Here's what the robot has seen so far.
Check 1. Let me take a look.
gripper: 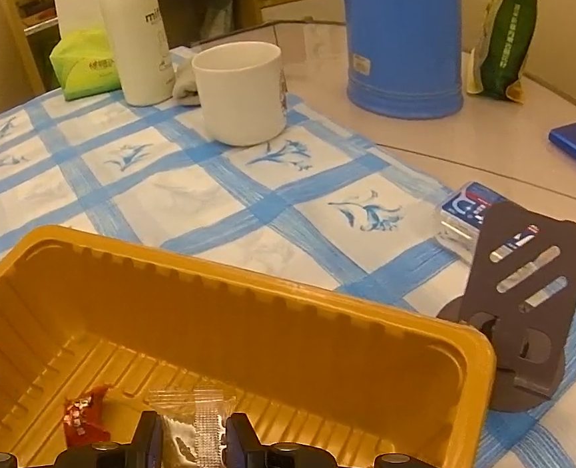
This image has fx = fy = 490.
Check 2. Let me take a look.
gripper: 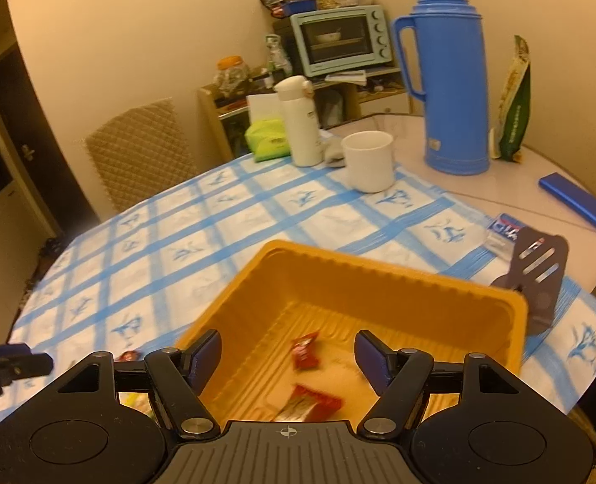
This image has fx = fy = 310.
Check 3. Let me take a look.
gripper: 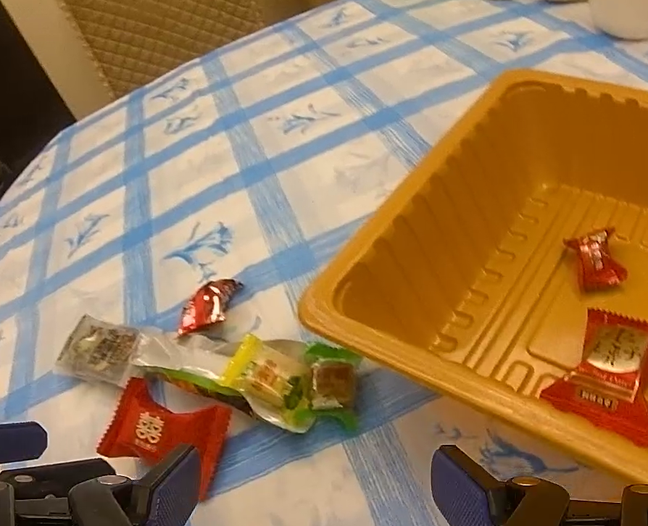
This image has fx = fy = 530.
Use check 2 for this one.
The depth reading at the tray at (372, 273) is 0.280m.
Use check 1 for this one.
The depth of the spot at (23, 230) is 0.400m.
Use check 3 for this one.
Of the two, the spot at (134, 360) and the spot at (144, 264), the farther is the spot at (144, 264).
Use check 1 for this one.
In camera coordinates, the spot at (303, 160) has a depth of 0.444m.
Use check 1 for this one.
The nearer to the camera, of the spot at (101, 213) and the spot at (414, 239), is the spot at (414, 239).
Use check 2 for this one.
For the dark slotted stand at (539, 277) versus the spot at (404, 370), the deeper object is the dark slotted stand at (539, 277).
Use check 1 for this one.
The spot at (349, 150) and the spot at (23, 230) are 0.305m apart.
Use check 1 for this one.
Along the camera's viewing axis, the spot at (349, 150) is 0.457m out.
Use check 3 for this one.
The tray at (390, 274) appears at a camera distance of 0.244m.
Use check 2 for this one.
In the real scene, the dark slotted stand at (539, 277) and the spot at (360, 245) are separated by 0.234m, point to point.
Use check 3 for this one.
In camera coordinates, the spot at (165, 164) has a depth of 0.504m.
